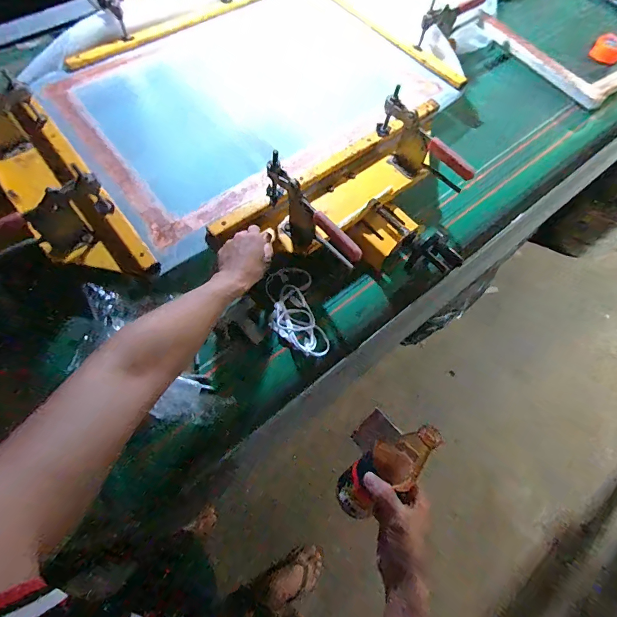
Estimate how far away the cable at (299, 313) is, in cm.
69.8
